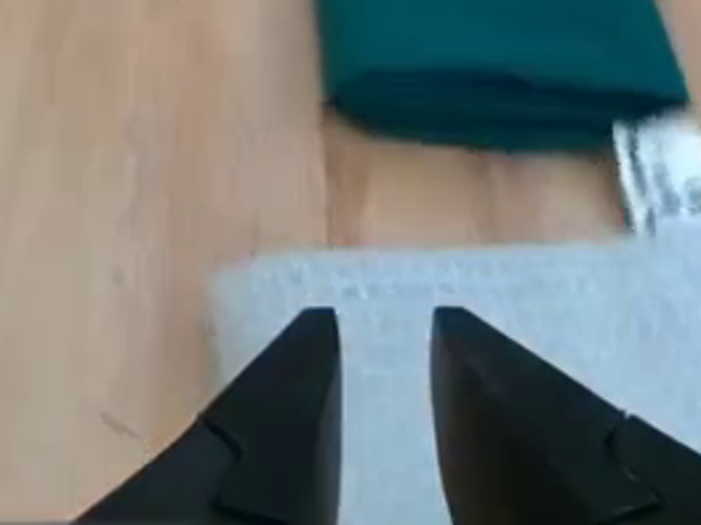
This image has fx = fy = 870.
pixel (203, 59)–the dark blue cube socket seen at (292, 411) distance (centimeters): dark blue cube socket not visible
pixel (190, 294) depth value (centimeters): 23
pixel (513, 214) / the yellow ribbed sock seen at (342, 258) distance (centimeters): not in view
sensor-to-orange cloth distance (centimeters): not found
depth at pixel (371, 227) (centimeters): 26
